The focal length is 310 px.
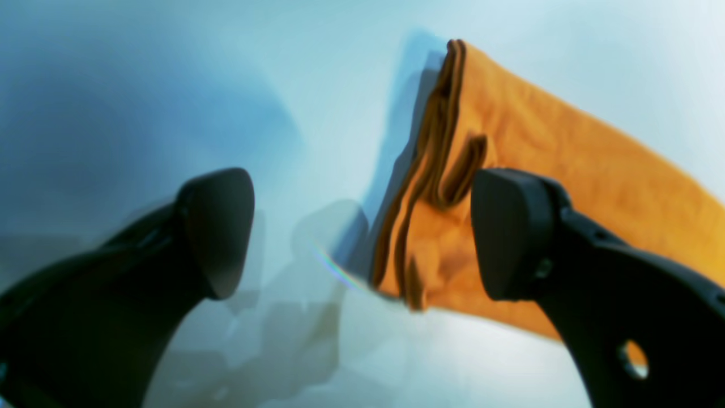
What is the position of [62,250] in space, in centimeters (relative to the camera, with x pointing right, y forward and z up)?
(-13.8, 13.6, -2.0)

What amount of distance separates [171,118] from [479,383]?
229 millimetres

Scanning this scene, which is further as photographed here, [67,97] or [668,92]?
[668,92]

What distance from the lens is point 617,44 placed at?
236mm

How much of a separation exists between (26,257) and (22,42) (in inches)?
3.85

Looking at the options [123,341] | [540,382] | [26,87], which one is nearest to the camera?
[123,341]

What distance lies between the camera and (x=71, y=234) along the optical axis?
0.138 metres

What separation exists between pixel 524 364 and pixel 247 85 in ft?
0.781

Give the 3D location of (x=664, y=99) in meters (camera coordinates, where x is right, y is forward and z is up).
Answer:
(0.243, 0.249, 0.089)

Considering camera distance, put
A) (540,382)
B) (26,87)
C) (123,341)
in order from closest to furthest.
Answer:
(123,341) → (26,87) → (540,382)

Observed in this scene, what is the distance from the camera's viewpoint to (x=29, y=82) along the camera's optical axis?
13.6 cm

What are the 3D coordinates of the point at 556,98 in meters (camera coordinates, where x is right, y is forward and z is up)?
(0.126, 0.205, 0.072)

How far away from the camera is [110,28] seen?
0.478ft

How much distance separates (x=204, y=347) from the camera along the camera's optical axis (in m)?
0.151

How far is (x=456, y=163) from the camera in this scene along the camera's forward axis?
0.577 ft

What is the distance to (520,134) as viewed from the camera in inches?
7.71

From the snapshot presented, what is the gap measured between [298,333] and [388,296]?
0.173ft

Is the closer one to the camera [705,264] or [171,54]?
[171,54]

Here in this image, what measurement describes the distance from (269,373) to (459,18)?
238 mm

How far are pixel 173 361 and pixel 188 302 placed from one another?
0.104 metres

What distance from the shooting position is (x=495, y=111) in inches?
7.35

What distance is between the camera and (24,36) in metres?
0.136
